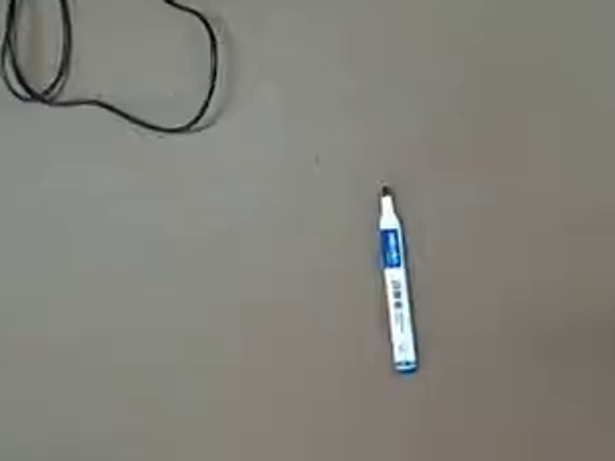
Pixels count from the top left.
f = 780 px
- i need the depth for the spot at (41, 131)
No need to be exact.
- 62 cm
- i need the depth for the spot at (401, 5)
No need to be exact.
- 56 cm
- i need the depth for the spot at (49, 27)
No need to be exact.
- 61 cm
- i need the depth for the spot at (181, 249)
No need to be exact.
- 60 cm
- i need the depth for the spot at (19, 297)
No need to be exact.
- 63 cm
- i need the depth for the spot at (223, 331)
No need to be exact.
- 60 cm
